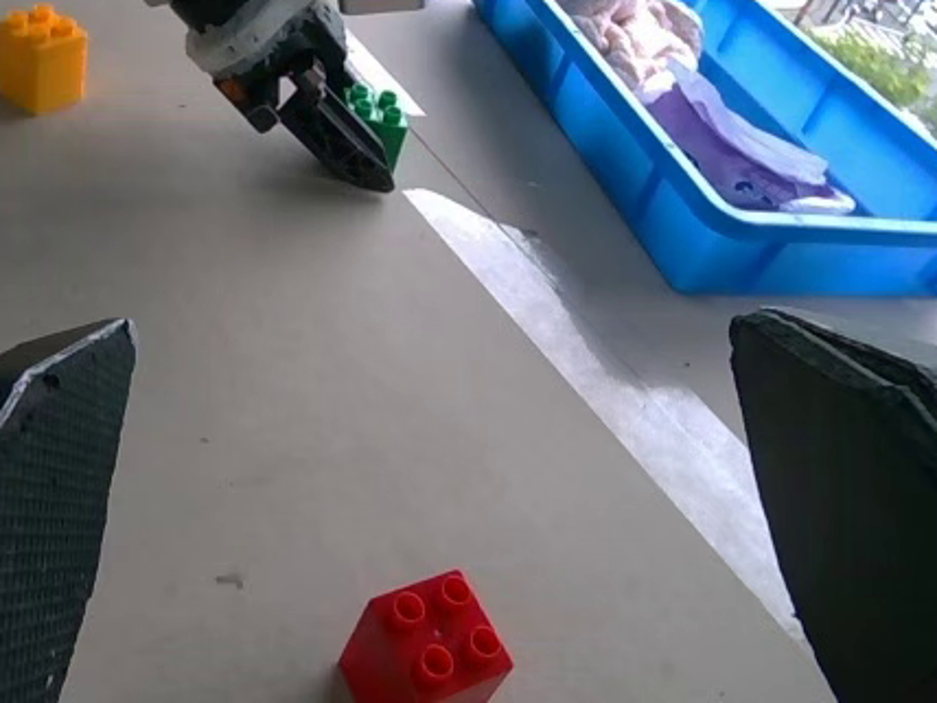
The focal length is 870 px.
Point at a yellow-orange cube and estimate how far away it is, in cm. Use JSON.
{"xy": [40, 44], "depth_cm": 39.1}
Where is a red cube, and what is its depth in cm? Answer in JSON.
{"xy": [425, 662], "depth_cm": 21.9}
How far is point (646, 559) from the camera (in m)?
0.30
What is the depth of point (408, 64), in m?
0.54
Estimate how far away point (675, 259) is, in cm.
42.4
